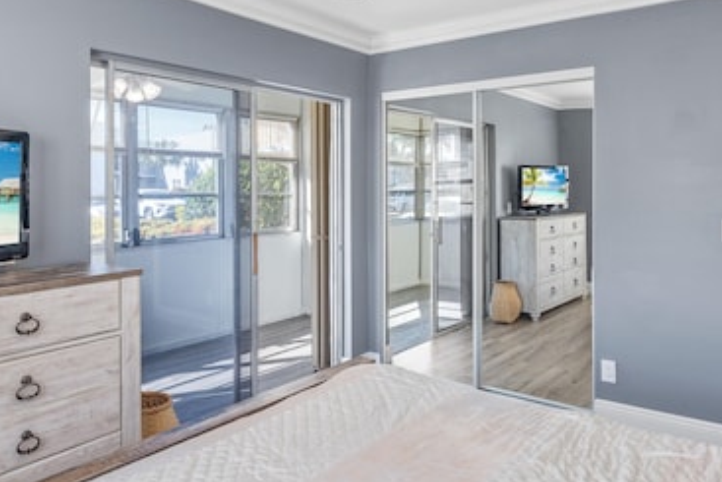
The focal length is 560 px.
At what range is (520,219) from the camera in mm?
4131

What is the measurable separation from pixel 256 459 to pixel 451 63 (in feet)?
10.3

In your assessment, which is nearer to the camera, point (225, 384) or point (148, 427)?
point (148, 427)

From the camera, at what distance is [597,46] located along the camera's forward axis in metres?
3.21

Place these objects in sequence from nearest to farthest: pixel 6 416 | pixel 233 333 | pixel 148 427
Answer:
1. pixel 6 416
2. pixel 148 427
3. pixel 233 333

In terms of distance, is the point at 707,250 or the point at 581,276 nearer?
the point at 707,250

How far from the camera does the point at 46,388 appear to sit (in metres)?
2.21

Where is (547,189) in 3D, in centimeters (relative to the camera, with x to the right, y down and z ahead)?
(139, -39, 402)

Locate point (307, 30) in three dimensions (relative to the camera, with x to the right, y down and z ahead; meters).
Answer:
(-0.36, -1.47, 3.76)

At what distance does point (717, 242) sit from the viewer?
2909 mm

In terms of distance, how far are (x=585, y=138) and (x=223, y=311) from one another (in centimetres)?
260

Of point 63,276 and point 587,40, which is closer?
point 63,276

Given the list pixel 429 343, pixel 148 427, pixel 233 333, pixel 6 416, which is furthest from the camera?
pixel 429 343

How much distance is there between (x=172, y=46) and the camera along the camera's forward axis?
3059 mm

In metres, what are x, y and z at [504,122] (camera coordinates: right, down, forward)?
(1.05, -0.87, 3.94)

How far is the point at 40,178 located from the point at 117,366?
948 mm

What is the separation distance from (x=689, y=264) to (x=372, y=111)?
8.14ft

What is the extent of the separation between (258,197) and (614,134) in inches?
90.5

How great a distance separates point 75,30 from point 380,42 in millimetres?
2220

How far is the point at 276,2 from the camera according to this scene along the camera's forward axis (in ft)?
11.2

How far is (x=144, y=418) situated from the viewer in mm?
2881

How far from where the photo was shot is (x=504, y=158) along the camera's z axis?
4029 millimetres

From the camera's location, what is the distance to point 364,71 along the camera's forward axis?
4.32m
